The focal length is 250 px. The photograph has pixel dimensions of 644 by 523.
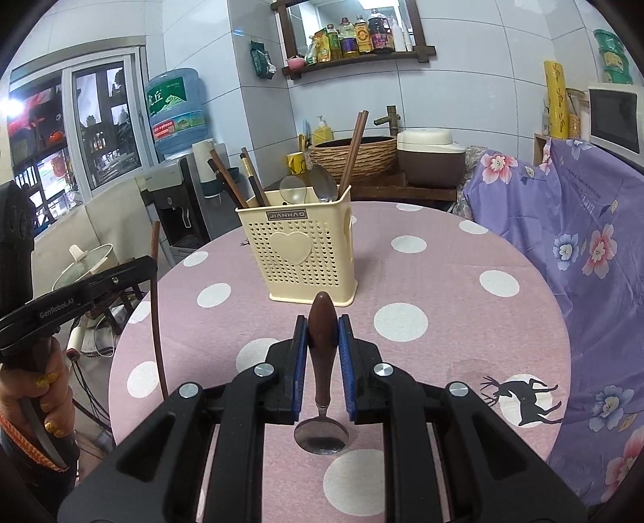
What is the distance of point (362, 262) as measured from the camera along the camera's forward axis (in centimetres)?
43.3

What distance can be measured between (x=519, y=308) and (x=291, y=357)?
1.117ft

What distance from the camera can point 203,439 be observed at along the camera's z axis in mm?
56

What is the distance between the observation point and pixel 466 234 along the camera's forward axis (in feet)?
1.491

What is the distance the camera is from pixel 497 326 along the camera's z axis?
0.253 m

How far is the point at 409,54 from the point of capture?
0.766 meters

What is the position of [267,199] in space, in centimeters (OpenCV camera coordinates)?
(-8.2, -9.0, 35.7)

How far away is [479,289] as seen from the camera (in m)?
0.318

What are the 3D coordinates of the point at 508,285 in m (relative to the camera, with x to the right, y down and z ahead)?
(0.292, 0.041, 0.305)

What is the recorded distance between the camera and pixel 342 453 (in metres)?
0.173

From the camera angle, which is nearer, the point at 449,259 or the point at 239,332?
the point at 239,332

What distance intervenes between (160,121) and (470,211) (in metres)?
1.236

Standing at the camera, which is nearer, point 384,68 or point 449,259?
point 449,259

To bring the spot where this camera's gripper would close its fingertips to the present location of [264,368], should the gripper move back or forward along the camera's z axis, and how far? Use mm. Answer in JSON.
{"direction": "back", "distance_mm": 50}

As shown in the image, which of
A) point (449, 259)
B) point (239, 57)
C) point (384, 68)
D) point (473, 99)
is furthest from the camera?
point (384, 68)

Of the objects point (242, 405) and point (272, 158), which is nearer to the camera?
point (242, 405)

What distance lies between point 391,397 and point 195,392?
0.062 m

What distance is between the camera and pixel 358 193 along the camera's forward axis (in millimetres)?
838

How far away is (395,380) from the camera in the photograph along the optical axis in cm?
7.2

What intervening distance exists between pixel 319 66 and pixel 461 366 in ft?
4.220

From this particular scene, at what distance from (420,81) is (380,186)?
0.649m

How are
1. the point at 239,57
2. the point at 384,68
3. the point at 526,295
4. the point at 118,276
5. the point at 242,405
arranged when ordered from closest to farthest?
the point at 242,405 < the point at 118,276 < the point at 526,295 < the point at 239,57 < the point at 384,68

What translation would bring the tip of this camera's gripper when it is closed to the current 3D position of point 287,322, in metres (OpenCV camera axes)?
(-0.050, 0.051, 0.206)

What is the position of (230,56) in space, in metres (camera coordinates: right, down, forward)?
(-0.394, -0.865, 0.733)

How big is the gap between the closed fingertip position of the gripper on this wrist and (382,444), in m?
0.149

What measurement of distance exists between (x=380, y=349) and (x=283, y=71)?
1.362 m

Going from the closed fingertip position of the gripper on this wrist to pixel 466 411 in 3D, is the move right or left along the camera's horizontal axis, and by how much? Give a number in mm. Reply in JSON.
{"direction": "right", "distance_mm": 42}
